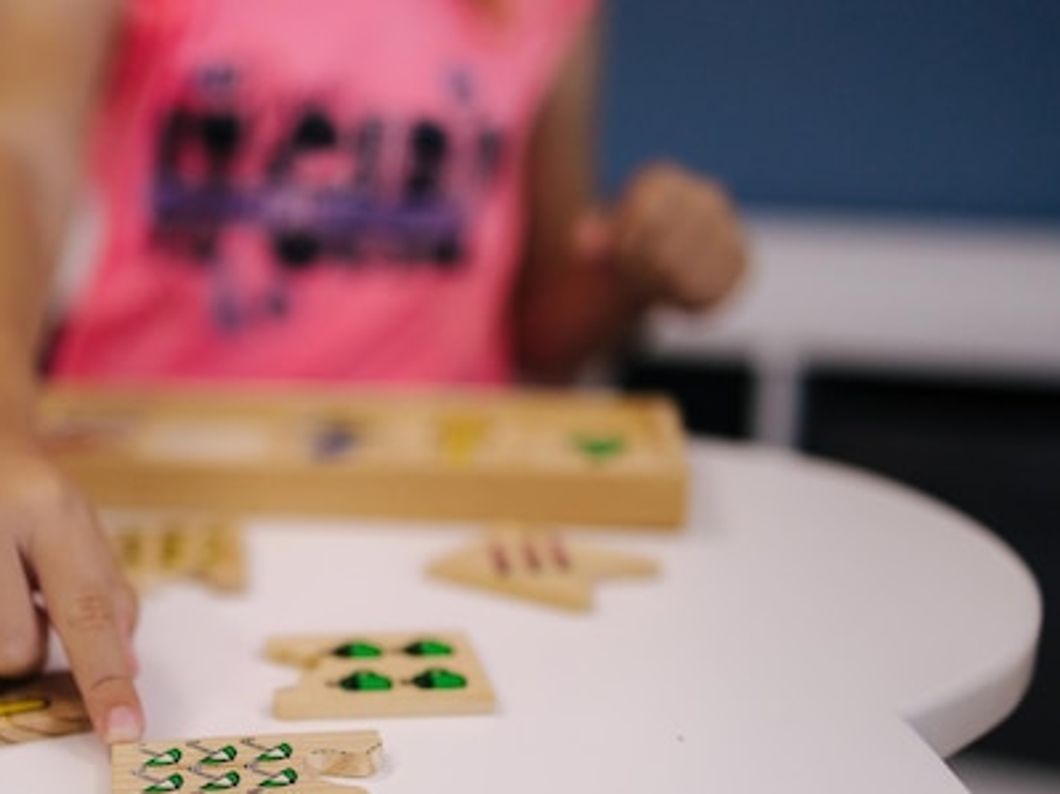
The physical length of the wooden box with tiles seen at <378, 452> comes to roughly 9.7 in.
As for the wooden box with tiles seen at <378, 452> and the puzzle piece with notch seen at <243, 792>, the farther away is the wooden box with tiles.
